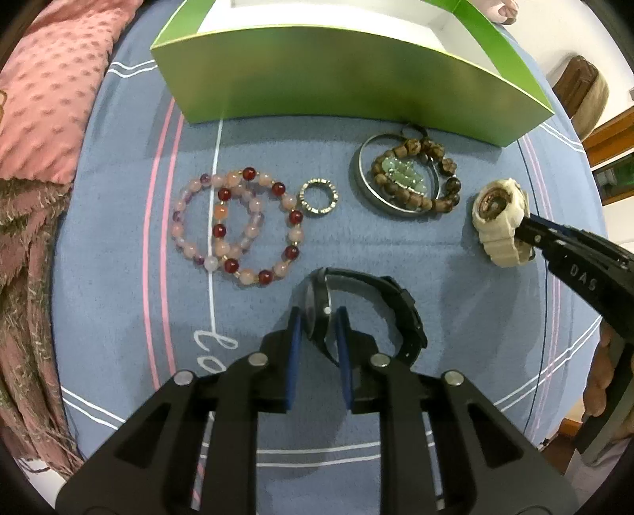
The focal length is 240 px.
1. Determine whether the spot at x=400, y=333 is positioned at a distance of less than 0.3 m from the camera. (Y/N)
Y
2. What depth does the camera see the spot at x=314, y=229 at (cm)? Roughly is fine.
14 cm
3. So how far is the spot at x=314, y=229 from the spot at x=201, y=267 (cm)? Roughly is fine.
7 cm
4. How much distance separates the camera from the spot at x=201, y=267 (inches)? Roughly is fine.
5 in
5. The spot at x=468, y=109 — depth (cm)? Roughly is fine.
13 cm
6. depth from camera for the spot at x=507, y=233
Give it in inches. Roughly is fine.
5 in
